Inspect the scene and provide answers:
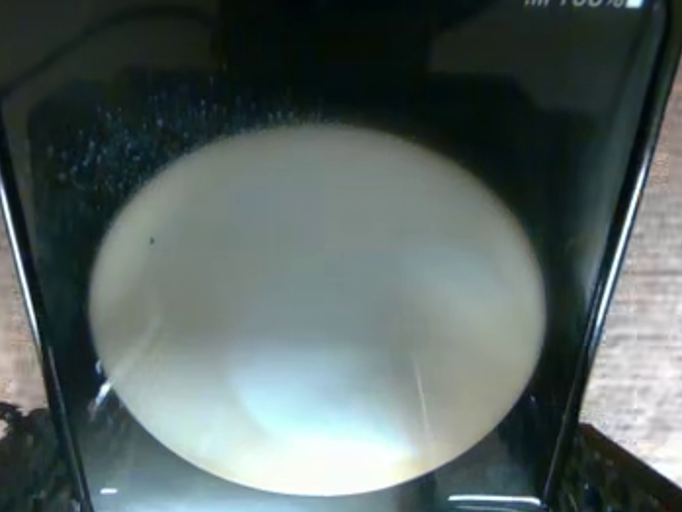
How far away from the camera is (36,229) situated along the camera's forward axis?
72 mm

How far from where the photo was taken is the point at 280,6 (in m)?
0.06

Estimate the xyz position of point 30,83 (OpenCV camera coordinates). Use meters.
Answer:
(-0.033, -0.018, 0.065)

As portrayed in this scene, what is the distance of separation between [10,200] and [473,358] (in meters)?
0.06

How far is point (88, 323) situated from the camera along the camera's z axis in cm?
7.7

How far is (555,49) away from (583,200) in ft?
0.06

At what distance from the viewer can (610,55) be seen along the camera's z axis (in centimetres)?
6.6

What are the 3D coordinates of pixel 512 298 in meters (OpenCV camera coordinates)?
(0.021, 0.005, 0.077)

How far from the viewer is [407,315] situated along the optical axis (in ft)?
0.25

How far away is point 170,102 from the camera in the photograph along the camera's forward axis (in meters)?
0.07

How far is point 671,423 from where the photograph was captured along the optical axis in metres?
0.12

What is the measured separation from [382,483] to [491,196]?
0.141 feet

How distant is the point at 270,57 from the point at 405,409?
47 mm

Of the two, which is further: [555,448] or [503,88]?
[555,448]

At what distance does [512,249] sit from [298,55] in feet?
0.11

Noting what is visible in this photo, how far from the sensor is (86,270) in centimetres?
7.4

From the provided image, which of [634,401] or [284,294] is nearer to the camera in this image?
[284,294]

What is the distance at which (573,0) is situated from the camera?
0.06 metres

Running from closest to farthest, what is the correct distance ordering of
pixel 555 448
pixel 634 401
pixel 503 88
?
1. pixel 503 88
2. pixel 555 448
3. pixel 634 401

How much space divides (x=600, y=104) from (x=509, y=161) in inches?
0.45

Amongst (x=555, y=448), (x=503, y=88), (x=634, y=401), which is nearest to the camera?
(x=503, y=88)

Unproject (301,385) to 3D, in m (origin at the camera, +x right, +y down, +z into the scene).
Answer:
(-0.005, 0.016, 0.080)

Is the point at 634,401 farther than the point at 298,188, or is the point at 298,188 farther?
the point at 634,401
